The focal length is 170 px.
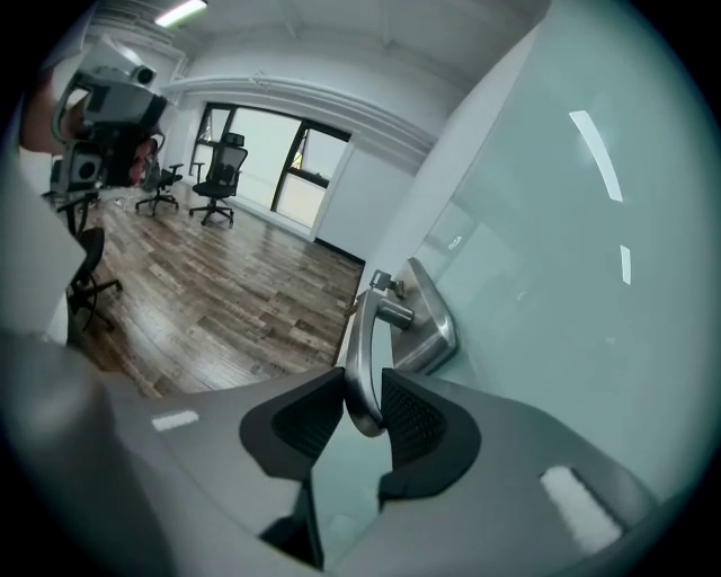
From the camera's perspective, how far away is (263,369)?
2.940 feet

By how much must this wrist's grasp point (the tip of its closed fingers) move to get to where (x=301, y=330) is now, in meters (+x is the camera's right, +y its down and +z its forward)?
(-0.468, 0.301, 1.142)

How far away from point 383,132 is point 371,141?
18.9cm

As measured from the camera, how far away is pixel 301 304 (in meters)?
1.444

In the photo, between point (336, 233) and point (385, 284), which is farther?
point (336, 233)

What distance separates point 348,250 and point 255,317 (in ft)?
5.336

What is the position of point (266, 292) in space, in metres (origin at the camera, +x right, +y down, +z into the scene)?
(-0.833, 0.062, 1.353)

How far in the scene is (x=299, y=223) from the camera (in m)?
2.487

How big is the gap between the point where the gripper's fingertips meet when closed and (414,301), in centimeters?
8.5

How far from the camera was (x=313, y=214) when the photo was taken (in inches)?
95.37

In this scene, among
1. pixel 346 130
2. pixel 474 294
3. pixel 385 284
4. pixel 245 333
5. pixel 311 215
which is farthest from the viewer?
pixel 311 215

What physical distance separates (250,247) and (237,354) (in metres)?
1.276

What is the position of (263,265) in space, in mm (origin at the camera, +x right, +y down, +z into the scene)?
(-1013, -203, 1576)

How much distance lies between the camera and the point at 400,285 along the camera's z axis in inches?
8.77

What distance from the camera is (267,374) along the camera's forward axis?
2.902ft

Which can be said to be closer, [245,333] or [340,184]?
[245,333]

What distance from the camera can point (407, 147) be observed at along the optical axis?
5.571ft

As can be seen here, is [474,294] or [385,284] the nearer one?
[474,294]

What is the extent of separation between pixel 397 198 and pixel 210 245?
87.88 inches

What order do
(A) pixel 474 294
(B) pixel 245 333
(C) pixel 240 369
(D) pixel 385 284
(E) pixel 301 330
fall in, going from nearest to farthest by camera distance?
(A) pixel 474 294, (D) pixel 385 284, (C) pixel 240 369, (B) pixel 245 333, (E) pixel 301 330

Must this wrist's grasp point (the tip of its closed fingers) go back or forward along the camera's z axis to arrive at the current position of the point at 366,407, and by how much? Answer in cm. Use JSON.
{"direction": "back", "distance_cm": 2.4}

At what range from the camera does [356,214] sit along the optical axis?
2.189m

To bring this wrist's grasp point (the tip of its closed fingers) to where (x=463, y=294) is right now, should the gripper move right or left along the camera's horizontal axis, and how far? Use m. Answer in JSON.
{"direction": "right", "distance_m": 0.092}

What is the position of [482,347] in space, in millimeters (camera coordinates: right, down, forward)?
(78, 40, 93)

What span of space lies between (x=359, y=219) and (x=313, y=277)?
1.036 m

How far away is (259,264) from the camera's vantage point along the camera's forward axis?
156.4 cm

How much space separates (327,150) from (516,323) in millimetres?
2775
